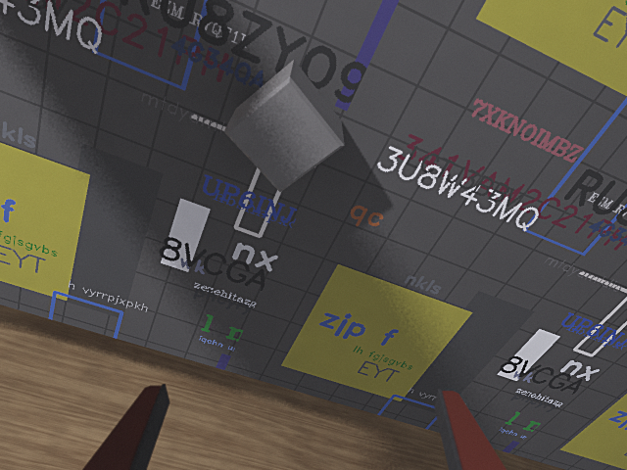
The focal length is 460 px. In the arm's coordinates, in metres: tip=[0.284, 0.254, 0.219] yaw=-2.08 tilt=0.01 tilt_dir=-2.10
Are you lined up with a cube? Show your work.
Cube: pixel (286, 127)
Going straight down, the gripper lands at: (310, 174)
Error right in the picture ≈ -0.008 m
Error up in the picture ≈ 0.038 m
Picture right, in the arm's axes = (cos(yaw), sin(yaw)) = (cos(-2.08), sin(-2.08)) = (-0.487, -0.873)
Picture up, in the arm's axes = (-sin(yaw), cos(yaw)) = (0.873, -0.487)
Move = error right × picture right + error up × picture up = -0.008 × (-0.487, -0.873) + 0.038 × (0.873, -0.487) = (0.037, -0.012) m
Goal = tip + move = (0.284, 0.254) + (0.037, -0.012) = (0.321, 0.242) m
Distance to move = √(0.037² + (-0.012)²) = 0.039 m
Lined up (within 0.02 m)? 0.039 ≥ 0.02, so no
